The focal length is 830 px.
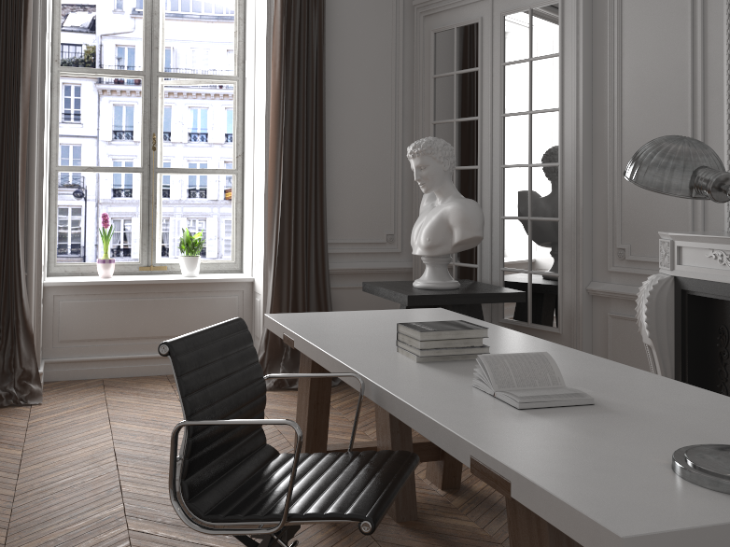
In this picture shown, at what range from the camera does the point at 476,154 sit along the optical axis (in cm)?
556

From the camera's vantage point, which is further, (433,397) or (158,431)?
(158,431)

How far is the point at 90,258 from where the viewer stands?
28.9 ft

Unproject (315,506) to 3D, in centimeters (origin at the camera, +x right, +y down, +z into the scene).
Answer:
(-12, 56, 208)

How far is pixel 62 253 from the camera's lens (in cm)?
869

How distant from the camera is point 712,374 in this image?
3949 millimetres

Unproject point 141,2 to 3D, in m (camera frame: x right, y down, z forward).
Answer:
(-2.46, -2.98, 8.74)

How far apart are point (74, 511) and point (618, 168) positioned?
10.8 feet

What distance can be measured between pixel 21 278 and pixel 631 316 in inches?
146

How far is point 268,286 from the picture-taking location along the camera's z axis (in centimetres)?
579

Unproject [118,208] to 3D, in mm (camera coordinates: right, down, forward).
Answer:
(-2688, -701, 8872)

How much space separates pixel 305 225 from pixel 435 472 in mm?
2428

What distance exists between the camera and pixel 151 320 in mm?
5968

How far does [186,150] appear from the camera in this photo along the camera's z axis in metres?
9.04

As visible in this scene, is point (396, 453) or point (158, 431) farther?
point (158, 431)

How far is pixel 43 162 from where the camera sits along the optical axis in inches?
208

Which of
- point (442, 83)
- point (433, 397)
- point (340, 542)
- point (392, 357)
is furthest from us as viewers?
point (442, 83)

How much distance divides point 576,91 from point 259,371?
3.06 metres

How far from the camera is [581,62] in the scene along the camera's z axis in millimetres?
4765

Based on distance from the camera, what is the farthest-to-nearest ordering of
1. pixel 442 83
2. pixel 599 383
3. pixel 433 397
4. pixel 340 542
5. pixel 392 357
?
pixel 442 83
pixel 340 542
pixel 392 357
pixel 599 383
pixel 433 397

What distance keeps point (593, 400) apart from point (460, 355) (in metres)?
0.64

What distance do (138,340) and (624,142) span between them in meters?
3.56
